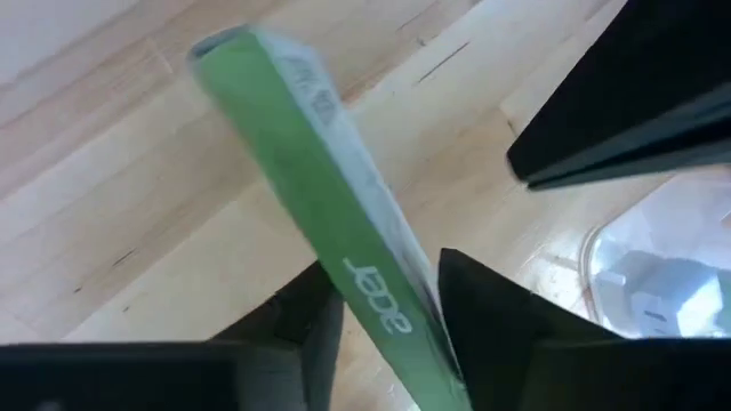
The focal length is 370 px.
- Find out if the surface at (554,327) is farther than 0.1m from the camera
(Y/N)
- N
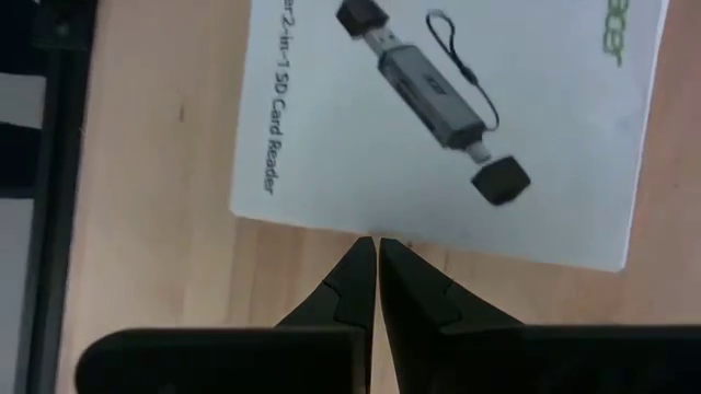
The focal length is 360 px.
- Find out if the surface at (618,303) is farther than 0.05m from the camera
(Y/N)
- Y
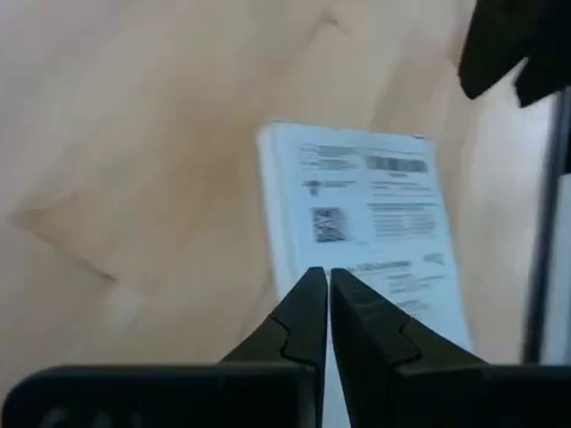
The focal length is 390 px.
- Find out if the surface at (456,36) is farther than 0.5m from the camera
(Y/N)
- N
